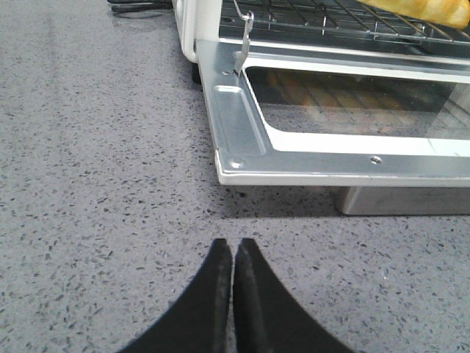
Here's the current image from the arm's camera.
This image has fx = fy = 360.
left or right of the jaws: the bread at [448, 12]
right

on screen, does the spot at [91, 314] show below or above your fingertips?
below

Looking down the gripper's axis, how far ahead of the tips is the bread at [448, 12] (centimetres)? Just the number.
21.0

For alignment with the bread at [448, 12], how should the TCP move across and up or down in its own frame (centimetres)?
17.1 right / 8.1 up

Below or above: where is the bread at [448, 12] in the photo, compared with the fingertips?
above

